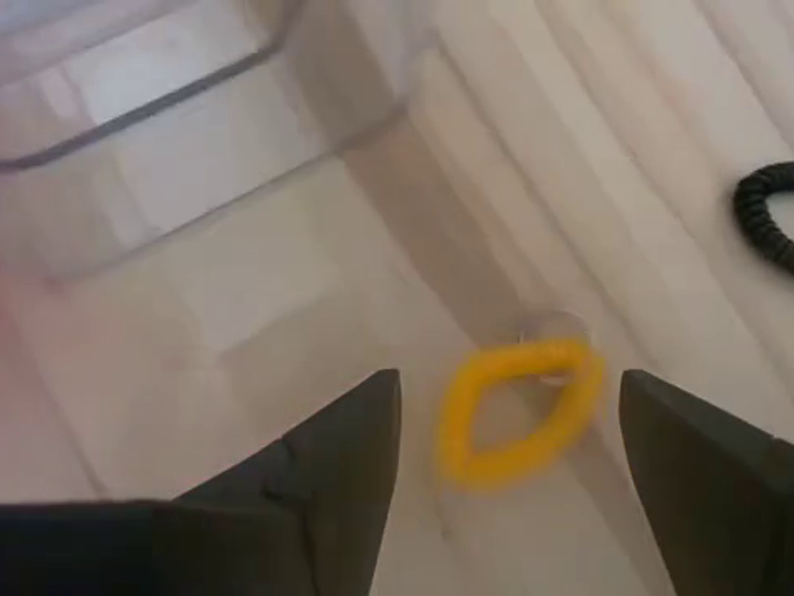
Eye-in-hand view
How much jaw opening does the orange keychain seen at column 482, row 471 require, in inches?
My estimate is 1.8in.
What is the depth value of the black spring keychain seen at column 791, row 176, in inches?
7.1in from the camera.
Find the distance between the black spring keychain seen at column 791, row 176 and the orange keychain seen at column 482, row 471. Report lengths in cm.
Close to 14.2cm.
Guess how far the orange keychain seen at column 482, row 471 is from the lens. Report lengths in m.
About 0.157m from the camera.
